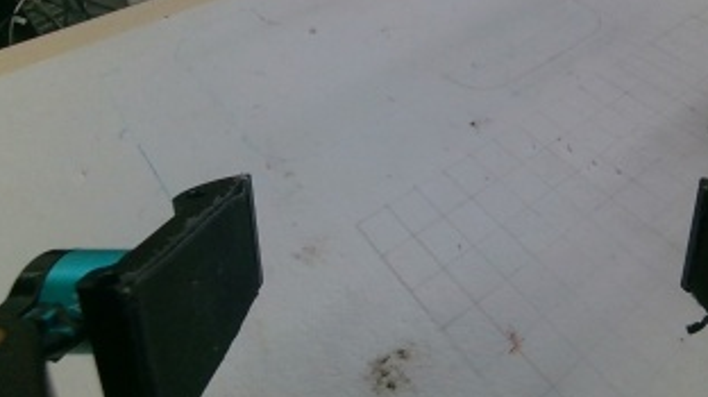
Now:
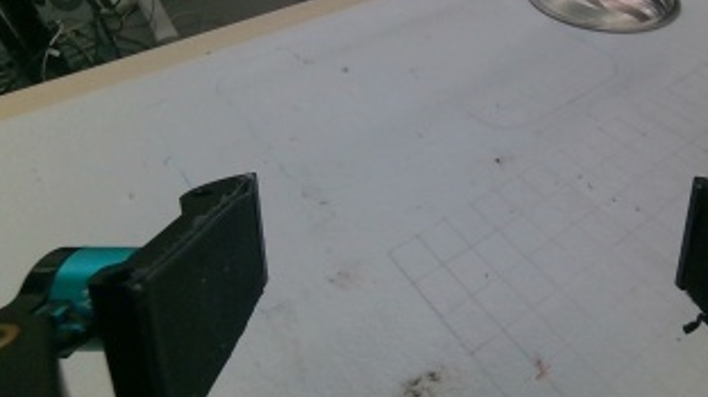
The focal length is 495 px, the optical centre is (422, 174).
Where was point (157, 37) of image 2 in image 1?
[129, 1]
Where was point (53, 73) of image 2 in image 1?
[21, 43]
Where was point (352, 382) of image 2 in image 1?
[318, 362]
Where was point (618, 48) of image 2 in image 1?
[601, 1]
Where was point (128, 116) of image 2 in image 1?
[80, 87]
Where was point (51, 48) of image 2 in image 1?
[16, 16]
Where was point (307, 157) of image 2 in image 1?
[271, 126]
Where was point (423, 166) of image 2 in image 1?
[394, 132]
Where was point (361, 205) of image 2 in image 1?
[329, 175]
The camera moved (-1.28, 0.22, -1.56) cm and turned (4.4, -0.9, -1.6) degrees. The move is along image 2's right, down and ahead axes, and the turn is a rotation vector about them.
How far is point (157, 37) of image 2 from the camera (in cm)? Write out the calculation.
Match in image 1: (129, 1)
Lens distortion: small
Without the rotation = (129, 1) rotated by (-4.4, 0.9, 1.6) degrees = (150, 36)
Shift in x = 150 − 157 = -7 px, too small to triangulate
Depth ≈ 155.0 cm
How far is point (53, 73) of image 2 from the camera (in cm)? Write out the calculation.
Match in image 1: (21, 43)
Lens distortion: small
Without the rotation = (21, 43) rotated by (-4.4, 0.9, 1.6) degrees = (44, 74)
Shift in x = 44 − 53 = -9 px, too small to triangulate
Depth ≈ 132.5 cm
